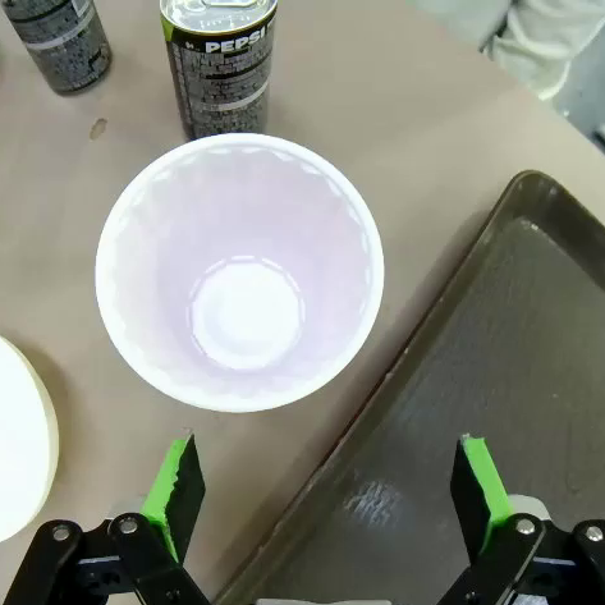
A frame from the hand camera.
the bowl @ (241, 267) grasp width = 9.8 centimeters.
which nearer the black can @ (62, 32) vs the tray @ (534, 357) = The black can.
